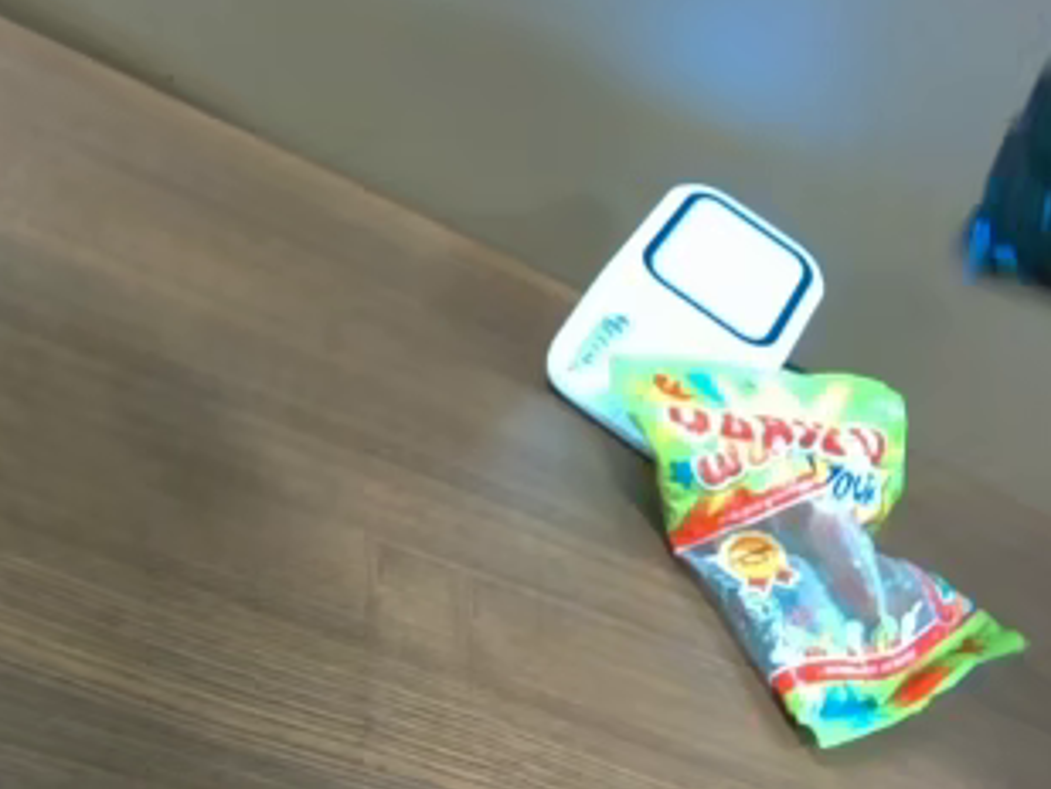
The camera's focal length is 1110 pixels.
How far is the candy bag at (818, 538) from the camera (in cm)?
45.6
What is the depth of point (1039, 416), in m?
0.665
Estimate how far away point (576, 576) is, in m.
0.413
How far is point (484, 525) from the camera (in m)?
0.408
